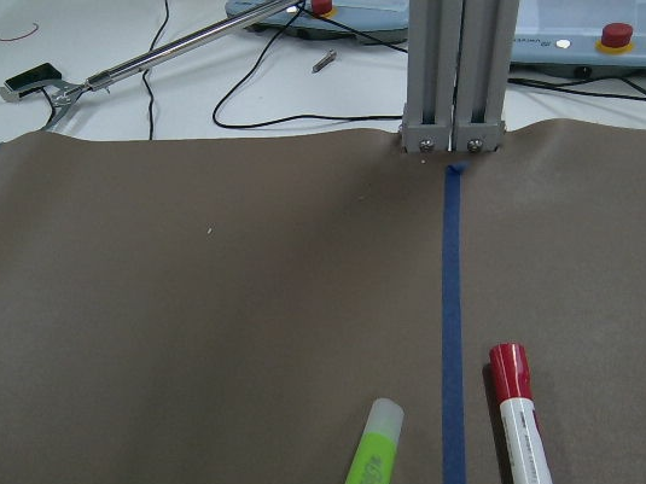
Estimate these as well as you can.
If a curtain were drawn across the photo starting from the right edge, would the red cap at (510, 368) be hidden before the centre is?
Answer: yes
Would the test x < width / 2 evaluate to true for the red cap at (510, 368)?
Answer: no
